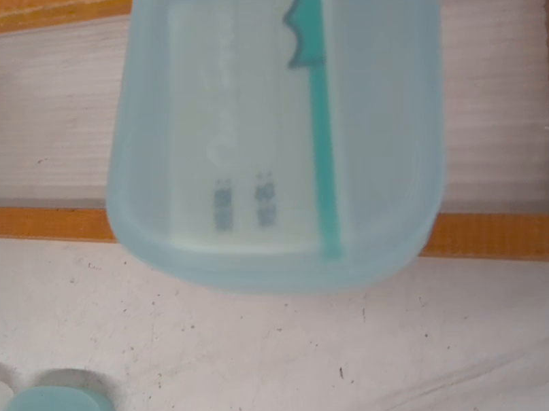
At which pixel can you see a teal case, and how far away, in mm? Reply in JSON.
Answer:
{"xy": [279, 64], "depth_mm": 106}

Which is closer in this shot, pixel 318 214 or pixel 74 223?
pixel 318 214

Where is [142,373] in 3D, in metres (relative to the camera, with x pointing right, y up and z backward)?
(-0.082, -0.097, -0.272)

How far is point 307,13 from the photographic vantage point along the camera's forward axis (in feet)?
0.359

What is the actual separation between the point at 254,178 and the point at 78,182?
0.272 metres

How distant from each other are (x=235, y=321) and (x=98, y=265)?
0.355ft

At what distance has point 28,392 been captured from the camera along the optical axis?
27.1cm

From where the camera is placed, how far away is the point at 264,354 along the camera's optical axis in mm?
257

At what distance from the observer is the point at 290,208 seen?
0.094 meters

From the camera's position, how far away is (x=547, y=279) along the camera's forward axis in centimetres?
23.5

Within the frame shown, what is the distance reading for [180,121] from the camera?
0.108 m

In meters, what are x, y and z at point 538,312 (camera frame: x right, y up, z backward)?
(0.129, -0.050, -0.231)

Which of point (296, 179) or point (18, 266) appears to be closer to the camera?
point (296, 179)

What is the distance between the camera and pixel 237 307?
10.64 inches

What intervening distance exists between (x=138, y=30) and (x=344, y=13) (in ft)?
0.173

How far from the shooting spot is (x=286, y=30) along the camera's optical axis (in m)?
0.109

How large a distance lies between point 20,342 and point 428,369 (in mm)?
264

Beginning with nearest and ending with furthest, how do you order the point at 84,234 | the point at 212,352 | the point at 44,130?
the point at 212,352 → the point at 84,234 → the point at 44,130
